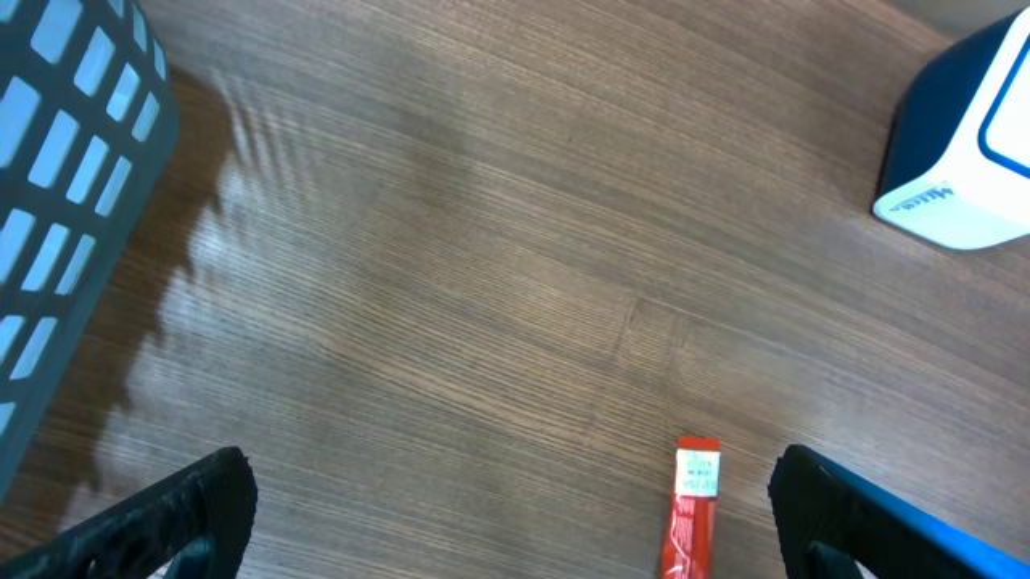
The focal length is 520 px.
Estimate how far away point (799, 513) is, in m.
0.087
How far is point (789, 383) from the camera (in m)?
0.330
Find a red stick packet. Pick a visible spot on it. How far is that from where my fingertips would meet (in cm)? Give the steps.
Where the fingertips would meet: at (510, 475), depth ~ 9.5 cm
Red stick packet: at (696, 491), depth ~ 30.6 cm
Forward = object depth - fingertip depth = 30.6 - 9.5 = 21.1 cm
Right of the fingertips ~ 10.7 cm
Down from the fingertips ~ 8.4 cm
Total distance = sqrt(forward**2 + right**2 + down**2) = sqrt(21.1**2 + 10.7**2 + 8.4**2) = 25.1 cm
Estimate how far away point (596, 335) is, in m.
0.311
